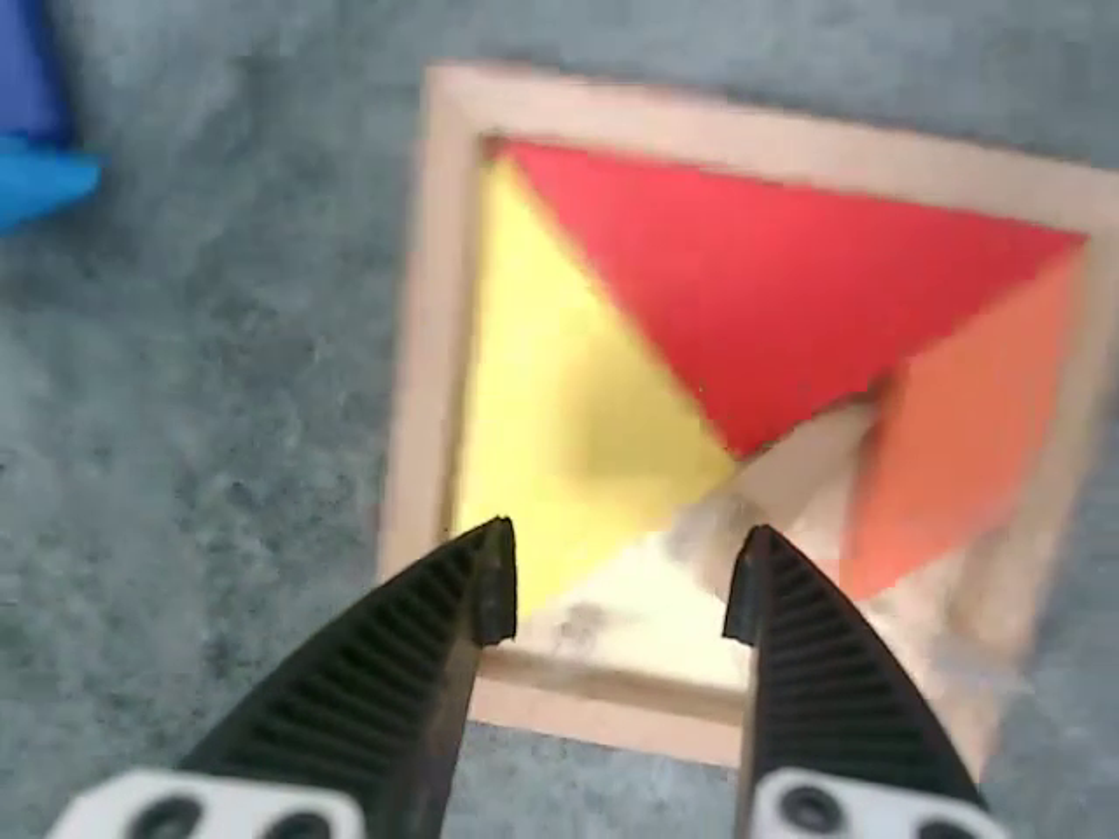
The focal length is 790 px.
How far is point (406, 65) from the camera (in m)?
0.138
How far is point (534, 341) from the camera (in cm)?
13.7
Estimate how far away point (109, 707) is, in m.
0.169
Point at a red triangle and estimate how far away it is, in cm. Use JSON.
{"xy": [778, 296], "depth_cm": 13.3}
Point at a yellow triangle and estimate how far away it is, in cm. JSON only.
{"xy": [588, 446], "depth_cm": 14.1}
